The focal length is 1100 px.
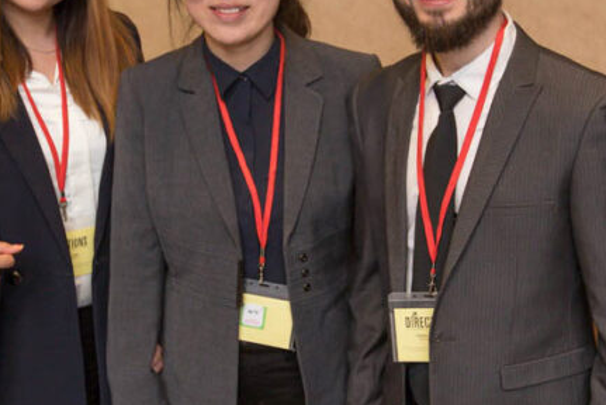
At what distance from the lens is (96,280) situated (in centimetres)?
217

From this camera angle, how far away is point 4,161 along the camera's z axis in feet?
6.77

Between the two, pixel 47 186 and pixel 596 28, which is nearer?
pixel 47 186

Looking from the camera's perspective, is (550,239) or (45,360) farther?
(45,360)

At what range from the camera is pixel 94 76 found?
2216mm

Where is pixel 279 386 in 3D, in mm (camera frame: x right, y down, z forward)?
(-45, 343, 2044)

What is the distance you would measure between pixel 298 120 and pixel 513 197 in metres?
0.47

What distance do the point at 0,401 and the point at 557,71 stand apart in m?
1.23

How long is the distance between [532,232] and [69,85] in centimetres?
100

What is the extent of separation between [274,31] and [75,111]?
44 cm

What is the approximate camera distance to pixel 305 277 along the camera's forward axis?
2.01 metres

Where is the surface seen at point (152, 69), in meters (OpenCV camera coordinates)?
(-0.29, -0.26, 2.10)

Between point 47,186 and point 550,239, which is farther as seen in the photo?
point 47,186

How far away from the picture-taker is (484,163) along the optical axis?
173 cm

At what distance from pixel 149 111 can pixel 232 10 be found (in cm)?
26

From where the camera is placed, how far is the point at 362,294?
2.03m

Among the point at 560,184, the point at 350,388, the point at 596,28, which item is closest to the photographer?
the point at 560,184

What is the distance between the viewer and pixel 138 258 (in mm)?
2069

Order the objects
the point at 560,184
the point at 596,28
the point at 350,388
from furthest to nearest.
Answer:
the point at 596,28
the point at 350,388
the point at 560,184

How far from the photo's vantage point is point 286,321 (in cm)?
200

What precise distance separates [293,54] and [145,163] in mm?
348

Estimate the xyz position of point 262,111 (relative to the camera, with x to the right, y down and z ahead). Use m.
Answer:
(-0.08, -0.17, 2.05)

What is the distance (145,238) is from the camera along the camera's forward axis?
2.07m
